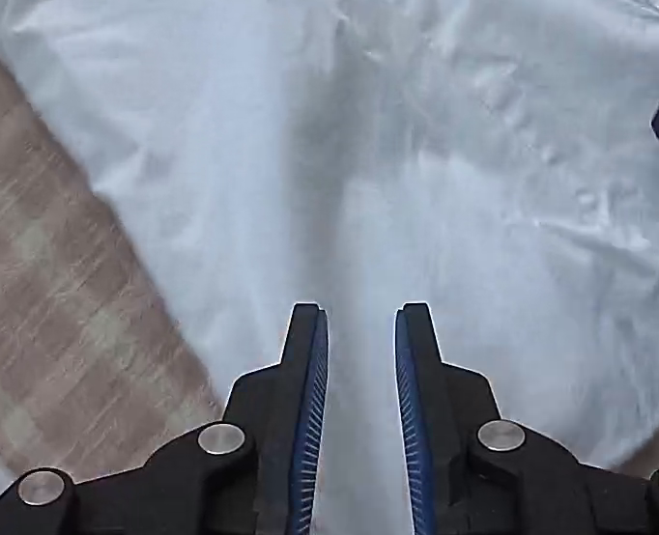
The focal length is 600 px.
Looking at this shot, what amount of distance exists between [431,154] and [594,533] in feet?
0.475

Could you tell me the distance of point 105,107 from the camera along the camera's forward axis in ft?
0.626

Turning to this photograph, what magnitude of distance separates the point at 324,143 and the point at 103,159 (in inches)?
3.01

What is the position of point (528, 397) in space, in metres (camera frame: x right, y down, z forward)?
(0.060, 0.042, 0.174)

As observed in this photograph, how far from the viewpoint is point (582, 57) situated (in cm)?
18.7

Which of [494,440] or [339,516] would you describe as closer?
[494,440]

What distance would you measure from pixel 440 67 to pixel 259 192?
0.243ft

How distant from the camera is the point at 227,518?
76mm

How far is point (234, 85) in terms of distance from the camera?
0.607 ft

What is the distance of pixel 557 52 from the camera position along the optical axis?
0.188 m

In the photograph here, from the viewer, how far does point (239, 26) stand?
187 millimetres

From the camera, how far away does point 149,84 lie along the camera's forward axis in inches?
7.48

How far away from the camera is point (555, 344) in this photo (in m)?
0.178

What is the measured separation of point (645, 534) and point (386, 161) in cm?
14.4

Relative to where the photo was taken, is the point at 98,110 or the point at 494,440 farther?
the point at 98,110

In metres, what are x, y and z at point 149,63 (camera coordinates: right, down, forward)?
(-0.064, -0.069, 0.191)

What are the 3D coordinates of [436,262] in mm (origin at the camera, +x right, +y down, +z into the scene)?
(33, -1, 184)

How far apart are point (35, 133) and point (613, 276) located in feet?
0.698

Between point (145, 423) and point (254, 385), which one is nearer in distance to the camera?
point (254, 385)

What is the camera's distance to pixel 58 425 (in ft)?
0.615

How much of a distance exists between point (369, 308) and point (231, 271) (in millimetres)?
43
